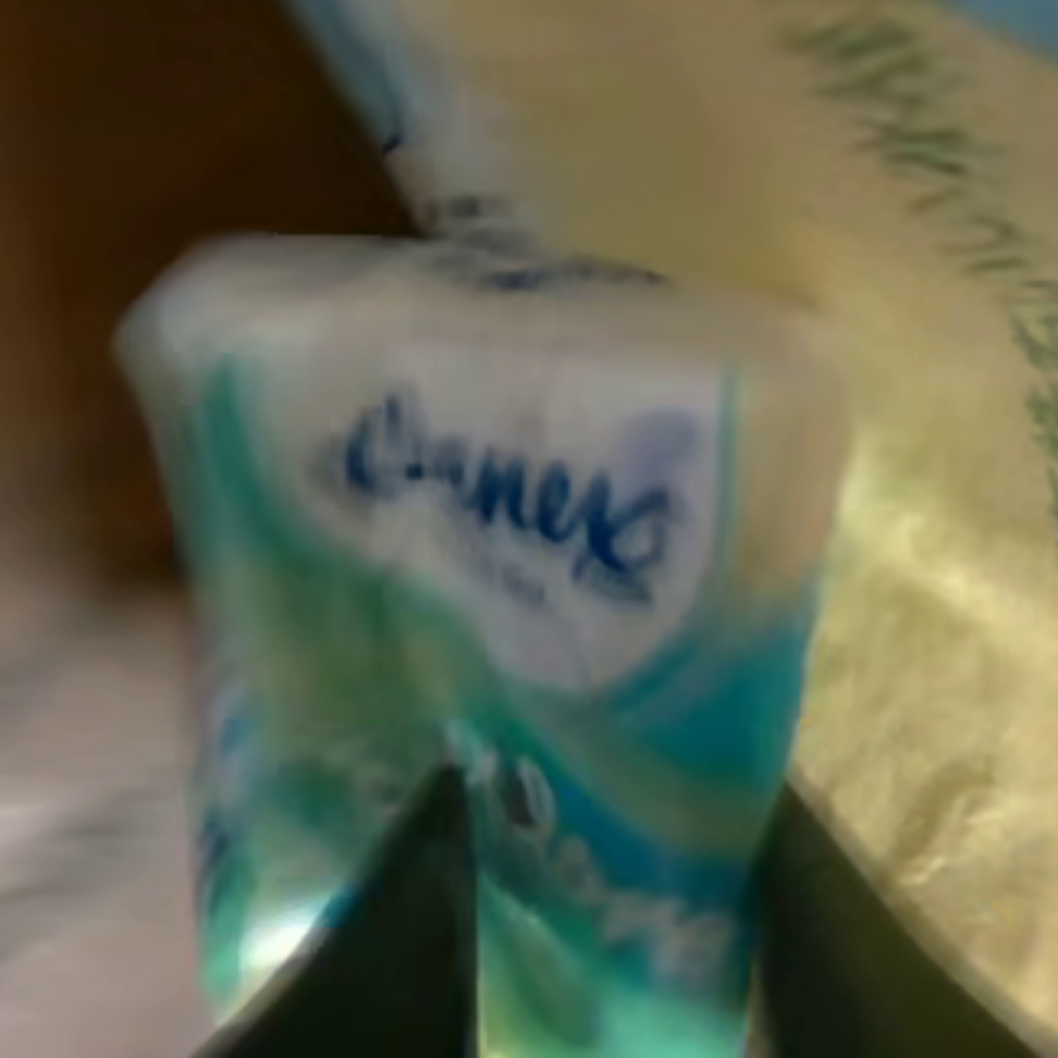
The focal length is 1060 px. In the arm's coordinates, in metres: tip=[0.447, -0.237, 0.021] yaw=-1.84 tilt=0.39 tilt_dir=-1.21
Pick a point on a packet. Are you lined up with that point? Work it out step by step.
Packet: at (501, 448)
Spot straight below the gripper: (579, 855)
Gap right in the image ≈ -0.006 m
Gap up in the image ≈ 0.037 m
Image right, in the arm's axes = (cos(yaw), sin(yaw)) = (cos(-1.84), sin(-1.84)) = (-0.266, -0.964)
Image up, in the arm's axes = (-sin(yaw), cos(yaw)) = (0.964, -0.266)
Move = gap right · image right + gap up · image up = -0.006 · (-0.266, -0.964) + 0.037 · (0.964, -0.266) = (0.037, -0.004) m
Target = tip + move = (0.447, -0.237) + (0.037, -0.004) = (0.484, -0.241) m
Distance to move = √(0.037² + (-0.004)²) = 0.037 m
Lined up (within 0.02 m)? 0.037 ≥ 0.02, so no
